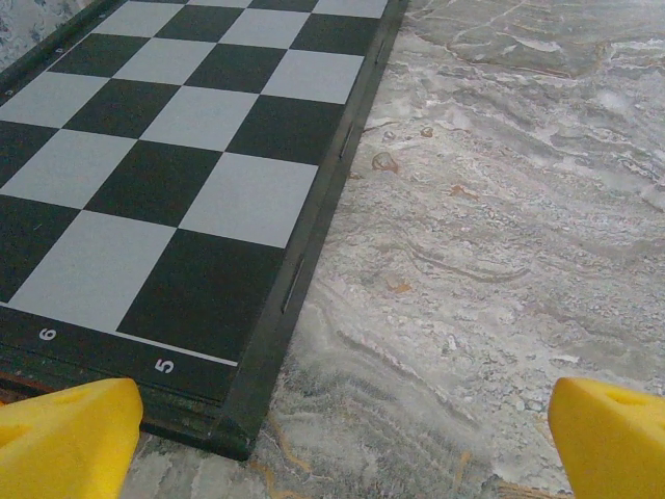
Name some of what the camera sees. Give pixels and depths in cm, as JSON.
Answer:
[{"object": "chessboard", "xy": [156, 156], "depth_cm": 16.4}]

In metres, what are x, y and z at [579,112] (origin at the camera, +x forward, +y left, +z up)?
(0.229, -0.137, 0.078)

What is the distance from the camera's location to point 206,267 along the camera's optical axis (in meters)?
0.132

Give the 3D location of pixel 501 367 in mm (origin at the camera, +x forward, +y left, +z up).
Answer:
(148, -60, -43)

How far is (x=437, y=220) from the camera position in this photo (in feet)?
0.620

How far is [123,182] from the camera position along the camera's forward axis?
0.157 meters

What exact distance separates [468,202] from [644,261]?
0.252ft

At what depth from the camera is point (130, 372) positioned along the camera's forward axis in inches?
4.43

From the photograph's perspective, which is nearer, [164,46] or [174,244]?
[174,244]

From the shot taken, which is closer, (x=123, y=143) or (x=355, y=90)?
(x=123, y=143)

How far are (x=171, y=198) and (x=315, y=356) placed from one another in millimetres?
80

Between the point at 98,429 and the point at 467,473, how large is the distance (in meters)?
0.107

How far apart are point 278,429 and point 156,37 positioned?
0.211 meters

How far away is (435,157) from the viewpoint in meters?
0.214

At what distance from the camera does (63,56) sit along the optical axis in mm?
215

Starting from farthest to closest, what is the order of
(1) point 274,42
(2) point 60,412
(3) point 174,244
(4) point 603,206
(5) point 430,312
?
1. (1) point 274,42
2. (4) point 603,206
3. (5) point 430,312
4. (3) point 174,244
5. (2) point 60,412

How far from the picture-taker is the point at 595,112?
0.748 feet

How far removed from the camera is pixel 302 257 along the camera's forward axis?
152mm
